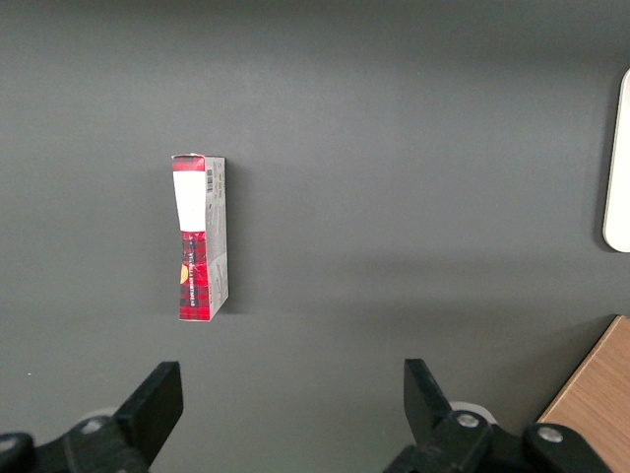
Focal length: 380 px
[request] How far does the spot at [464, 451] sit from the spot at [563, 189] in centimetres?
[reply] 56.0 cm
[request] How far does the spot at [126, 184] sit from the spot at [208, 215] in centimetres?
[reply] 16.3 cm
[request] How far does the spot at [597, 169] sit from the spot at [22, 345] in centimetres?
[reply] 88.1 cm
